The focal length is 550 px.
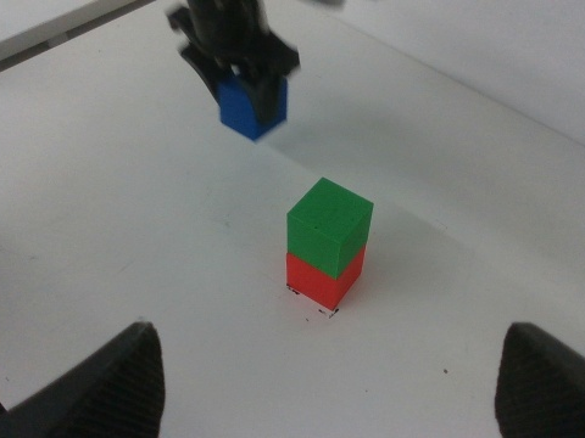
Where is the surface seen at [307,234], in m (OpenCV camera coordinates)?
(0.012, 0.012, 0.425)

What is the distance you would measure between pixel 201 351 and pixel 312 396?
9.9cm

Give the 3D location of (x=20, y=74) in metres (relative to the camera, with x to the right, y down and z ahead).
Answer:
(-0.337, -0.179, 0.685)

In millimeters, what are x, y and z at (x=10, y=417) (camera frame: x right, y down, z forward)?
(-40, 28, 79)

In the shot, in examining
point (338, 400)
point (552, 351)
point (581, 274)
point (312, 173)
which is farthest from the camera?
point (312, 173)

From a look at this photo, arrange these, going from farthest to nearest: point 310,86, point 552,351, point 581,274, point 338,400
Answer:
point 310,86, point 581,274, point 338,400, point 552,351

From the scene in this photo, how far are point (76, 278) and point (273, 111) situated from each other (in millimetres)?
239

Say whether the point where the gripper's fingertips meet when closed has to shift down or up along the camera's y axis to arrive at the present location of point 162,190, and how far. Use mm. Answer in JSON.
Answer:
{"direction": "up", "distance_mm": 62}

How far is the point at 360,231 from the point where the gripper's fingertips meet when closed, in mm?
320

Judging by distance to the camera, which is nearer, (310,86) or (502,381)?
(502,381)

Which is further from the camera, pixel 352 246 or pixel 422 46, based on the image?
pixel 422 46

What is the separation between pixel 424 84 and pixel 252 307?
39.7 centimetres

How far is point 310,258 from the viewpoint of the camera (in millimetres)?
449

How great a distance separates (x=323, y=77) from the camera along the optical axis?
28.10 inches

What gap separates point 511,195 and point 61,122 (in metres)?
0.509

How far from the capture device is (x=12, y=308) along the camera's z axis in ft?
1.574

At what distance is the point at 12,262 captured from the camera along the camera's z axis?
51.0cm

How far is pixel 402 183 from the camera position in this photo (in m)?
0.599

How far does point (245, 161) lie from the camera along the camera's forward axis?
0.606m

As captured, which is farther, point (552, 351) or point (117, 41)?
point (117, 41)

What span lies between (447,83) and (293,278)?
382mm

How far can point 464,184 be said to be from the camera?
603mm

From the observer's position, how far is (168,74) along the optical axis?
0.698 m

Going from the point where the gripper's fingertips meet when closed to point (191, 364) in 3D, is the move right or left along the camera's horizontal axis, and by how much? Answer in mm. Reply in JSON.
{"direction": "left", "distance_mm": 90}

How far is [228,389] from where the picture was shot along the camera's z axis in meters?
0.439

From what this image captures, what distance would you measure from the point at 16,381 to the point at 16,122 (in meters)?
0.321

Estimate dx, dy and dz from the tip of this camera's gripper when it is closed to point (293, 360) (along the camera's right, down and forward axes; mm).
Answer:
(-7, 85, 338)
